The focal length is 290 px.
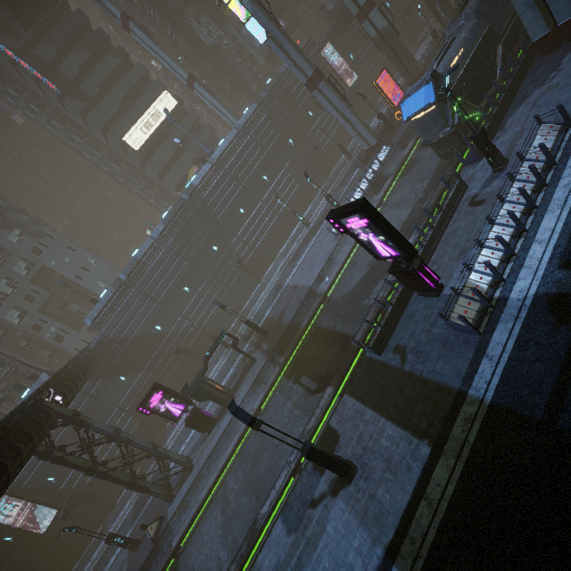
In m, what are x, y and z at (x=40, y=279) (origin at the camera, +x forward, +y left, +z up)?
(43.22, 37.07, 0.88)

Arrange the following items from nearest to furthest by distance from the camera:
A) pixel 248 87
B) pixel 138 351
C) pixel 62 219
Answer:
pixel 138 351, pixel 248 87, pixel 62 219

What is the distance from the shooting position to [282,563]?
11469mm

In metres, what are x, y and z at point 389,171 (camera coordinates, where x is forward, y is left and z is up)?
(27.20, -9.90, 10.84)

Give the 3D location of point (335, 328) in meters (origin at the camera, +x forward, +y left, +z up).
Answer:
(20.06, -3.48, -3.04)

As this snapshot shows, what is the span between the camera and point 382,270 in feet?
64.4

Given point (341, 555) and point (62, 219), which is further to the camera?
point (62, 219)

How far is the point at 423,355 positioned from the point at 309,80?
2771cm

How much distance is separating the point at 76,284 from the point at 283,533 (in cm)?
4860

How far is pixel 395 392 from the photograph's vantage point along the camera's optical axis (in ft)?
39.2

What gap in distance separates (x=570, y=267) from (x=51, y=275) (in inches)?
2271

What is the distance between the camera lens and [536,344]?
8930 millimetres

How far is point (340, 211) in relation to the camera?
11.6 m

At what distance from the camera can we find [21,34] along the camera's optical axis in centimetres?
3691

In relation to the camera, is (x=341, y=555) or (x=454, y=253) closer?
(x=341, y=555)

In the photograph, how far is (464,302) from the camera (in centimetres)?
1112

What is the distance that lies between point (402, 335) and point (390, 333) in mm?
670

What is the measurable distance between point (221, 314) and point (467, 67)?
32007mm

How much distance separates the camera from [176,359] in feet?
112

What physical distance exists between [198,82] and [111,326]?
32.3 m

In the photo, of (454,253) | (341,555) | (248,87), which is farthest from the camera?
(248,87)

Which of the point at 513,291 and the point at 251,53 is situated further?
the point at 251,53

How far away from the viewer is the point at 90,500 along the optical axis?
99.6ft
